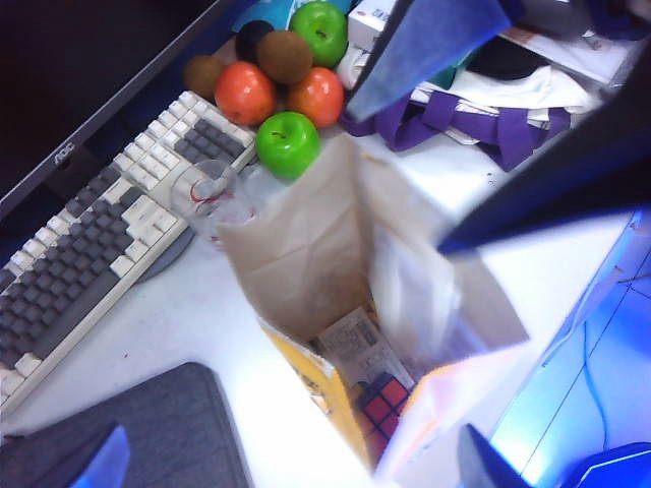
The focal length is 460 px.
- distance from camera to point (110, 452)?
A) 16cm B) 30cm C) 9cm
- C)
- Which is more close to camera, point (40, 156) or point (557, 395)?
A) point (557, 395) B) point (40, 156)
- B)
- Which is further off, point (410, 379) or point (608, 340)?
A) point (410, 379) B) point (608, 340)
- B)
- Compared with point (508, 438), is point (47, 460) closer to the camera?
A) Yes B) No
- A)
